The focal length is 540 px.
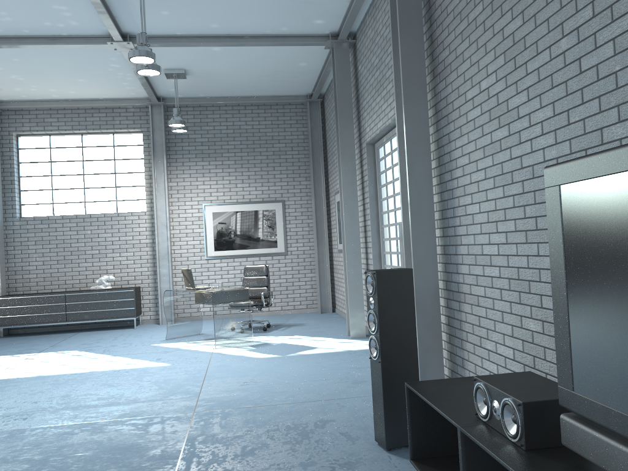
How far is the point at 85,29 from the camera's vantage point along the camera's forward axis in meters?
6.61

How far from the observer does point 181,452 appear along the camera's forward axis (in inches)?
130

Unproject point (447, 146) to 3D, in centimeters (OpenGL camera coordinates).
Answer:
(104, 69, -423)

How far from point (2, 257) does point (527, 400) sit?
9561 mm

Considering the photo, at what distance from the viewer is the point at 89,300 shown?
9.10 m

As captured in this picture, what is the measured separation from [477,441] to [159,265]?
8.31 meters

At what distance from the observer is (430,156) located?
4.31 m

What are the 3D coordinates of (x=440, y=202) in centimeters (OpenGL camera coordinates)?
(103, 27, -445)

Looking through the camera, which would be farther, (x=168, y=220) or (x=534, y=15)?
(x=168, y=220)

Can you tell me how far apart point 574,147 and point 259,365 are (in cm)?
398

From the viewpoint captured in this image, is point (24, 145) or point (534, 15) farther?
point (24, 145)

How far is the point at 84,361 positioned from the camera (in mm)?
6472

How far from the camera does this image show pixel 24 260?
9.48 meters

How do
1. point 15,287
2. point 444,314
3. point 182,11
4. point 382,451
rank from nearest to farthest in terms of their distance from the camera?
point 382,451
point 444,314
point 182,11
point 15,287

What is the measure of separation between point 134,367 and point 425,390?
426cm

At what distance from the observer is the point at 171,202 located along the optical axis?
32.3ft

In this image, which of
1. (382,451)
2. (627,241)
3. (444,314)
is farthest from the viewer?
(444,314)

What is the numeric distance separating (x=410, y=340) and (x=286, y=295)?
6.94 m

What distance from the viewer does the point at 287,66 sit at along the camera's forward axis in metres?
8.35

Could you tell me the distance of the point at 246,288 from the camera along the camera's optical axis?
23.6 feet

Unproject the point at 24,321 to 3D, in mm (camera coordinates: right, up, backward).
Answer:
(-4773, -1419, -8959)

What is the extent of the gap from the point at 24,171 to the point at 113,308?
302cm

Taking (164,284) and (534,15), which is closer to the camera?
(534,15)
